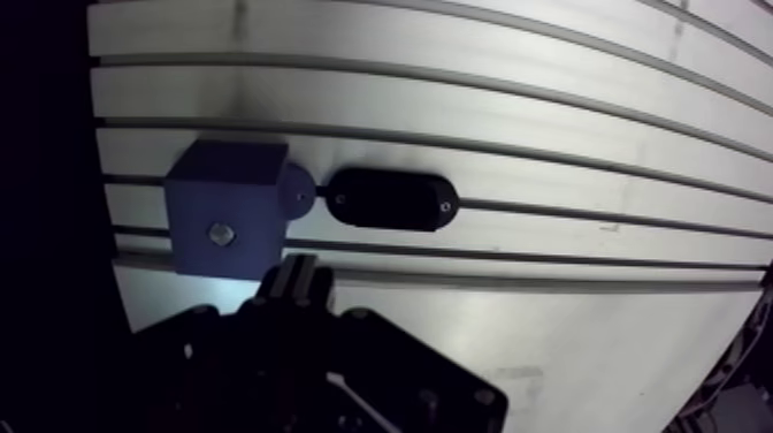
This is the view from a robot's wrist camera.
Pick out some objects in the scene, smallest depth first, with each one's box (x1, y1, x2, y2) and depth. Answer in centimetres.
blue box: [164, 140, 315, 280]; 26.5 cm
black oval plastic part: [324, 168, 459, 231]; 33.2 cm

